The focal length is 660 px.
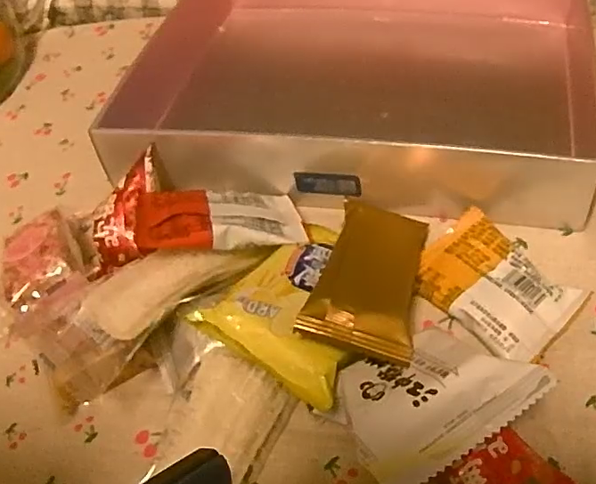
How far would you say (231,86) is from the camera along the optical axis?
413mm

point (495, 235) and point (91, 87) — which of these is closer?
point (495, 235)

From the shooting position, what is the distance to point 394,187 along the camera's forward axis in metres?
0.31

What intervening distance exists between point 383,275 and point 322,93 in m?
0.17

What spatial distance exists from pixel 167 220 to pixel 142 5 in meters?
0.29

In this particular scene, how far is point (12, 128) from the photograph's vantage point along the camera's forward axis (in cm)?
44.2

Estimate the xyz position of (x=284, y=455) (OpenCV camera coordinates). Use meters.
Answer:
(-0.007, 0.082, 0.249)

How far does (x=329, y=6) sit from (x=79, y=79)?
18.7 centimetres

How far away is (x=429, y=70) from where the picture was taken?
15.58 inches

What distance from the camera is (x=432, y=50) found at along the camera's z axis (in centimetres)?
41.1

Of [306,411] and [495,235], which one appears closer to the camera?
[306,411]

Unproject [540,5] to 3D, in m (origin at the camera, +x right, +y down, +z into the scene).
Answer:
(0.158, -0.165, 0.413)

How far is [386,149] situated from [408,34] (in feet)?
0.55

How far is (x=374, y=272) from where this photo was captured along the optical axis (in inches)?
10.17

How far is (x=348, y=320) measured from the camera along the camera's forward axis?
236mm

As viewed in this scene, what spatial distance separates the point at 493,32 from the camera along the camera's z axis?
41.8cm

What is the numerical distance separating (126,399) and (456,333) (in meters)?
0.15

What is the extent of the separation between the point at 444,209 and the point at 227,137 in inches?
4.29

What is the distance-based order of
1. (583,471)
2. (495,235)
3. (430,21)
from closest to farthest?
(583,471)
(495,235)
(430,21)

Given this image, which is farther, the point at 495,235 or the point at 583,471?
the point at 495,235

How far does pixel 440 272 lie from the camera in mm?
285

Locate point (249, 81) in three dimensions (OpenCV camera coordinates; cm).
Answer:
(-3.3, -10.1, 41.4)

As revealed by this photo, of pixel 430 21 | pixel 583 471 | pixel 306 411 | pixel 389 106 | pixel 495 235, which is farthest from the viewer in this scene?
pixel 430 21
